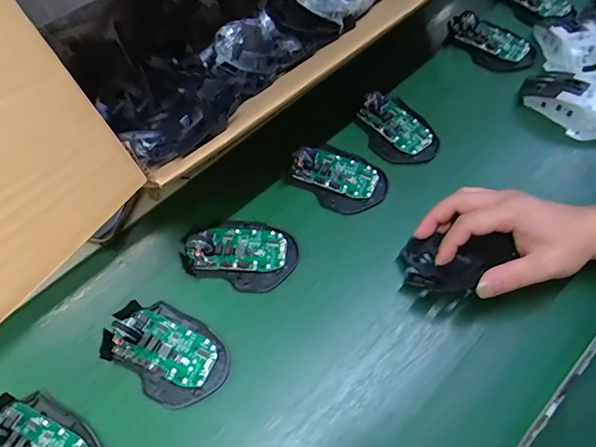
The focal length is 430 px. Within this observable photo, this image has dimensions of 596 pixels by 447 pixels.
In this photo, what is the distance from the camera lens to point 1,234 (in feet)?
0.692

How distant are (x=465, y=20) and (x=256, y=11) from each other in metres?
0.283

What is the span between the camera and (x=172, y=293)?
0.420 metres

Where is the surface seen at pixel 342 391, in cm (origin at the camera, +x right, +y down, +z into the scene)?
(3.8, 14.4, 37.2)

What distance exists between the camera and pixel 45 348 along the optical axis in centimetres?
39.9

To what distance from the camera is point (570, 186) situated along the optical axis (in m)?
0.499

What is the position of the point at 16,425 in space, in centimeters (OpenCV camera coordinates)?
(-23.5, 16.9, 35.6)

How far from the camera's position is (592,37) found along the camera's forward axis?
20.43 inches

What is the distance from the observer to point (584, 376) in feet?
1.215

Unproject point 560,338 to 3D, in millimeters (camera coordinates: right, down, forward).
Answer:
(236, 104, 394)

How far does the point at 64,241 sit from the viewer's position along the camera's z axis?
0.794ft

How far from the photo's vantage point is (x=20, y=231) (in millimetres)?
221

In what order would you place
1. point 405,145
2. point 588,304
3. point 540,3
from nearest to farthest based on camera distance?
point 588,304, point 405,145, point 540,3

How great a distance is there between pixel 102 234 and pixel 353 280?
0.850 feet

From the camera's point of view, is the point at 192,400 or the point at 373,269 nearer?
the point at 192,400

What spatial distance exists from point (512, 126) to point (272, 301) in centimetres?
34.9

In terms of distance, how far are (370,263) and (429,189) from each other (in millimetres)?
116

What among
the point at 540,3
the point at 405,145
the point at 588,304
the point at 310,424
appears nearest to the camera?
the point at 310,424

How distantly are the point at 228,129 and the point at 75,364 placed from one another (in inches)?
9.95

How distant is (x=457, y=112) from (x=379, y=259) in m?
0.212

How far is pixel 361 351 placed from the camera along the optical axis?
1.265ft

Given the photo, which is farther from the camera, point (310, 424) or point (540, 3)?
point (540, 3)
